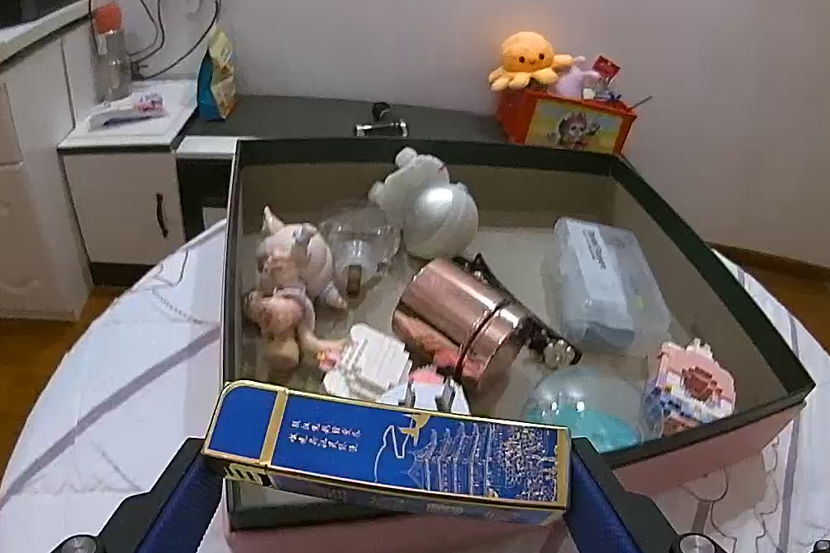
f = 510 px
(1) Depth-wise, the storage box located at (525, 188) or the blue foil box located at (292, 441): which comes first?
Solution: The blue foil box
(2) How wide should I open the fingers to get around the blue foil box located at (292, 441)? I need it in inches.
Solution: Around 0.9 in
